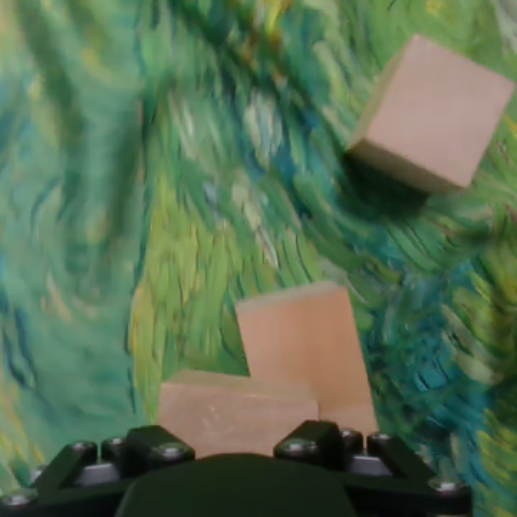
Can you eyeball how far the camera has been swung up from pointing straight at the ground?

4 degrees.

